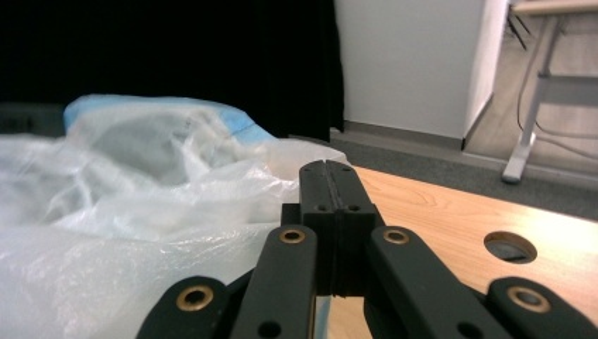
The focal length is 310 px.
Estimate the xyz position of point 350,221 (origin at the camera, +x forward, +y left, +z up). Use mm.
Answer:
(78, -13, -13)

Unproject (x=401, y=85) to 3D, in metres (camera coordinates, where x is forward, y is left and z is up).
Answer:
(1.685, -0.567, 0.459)

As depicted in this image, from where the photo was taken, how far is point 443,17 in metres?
1.412

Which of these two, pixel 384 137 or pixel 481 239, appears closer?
pixel 481 239

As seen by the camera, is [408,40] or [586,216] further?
[408,40]

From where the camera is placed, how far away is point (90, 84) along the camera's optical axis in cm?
105.5

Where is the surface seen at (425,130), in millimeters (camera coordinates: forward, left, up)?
(1734, -719, 217)

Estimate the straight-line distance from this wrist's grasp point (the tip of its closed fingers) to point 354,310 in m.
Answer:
0.235

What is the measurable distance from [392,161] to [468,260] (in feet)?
4.569

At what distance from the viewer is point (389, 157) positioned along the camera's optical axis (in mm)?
1718

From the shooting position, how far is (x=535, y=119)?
147.8cm

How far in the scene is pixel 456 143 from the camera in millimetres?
1641

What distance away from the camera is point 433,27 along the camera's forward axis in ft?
4.775

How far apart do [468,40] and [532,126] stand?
54.1 centimetres

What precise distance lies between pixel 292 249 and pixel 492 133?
204.1cm

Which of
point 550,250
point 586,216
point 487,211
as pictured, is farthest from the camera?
point 586,216

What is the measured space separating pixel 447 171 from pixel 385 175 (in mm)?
1202

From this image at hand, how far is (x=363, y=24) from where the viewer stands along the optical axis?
64.88 inches

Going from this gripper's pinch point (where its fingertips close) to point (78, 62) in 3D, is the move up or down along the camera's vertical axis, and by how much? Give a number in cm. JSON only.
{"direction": "up", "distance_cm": 35.9}

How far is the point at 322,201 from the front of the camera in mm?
85

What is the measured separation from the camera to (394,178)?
0.479 m

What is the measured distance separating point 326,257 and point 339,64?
1.859 meters

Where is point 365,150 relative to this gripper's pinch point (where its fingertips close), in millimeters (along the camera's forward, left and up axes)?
(1721, -395, 117)

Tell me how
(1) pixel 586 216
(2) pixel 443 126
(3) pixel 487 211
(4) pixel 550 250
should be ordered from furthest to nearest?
1. (2) pixel 443 126
2. (1) pixel 586 216
3. (3) pixel 487 211
4. (4) pixel 550 250

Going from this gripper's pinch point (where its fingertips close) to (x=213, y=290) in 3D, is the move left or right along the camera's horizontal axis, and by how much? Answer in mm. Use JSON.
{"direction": "left", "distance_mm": 24}

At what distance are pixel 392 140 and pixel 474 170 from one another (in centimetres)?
50.0

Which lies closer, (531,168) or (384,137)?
(531,168)
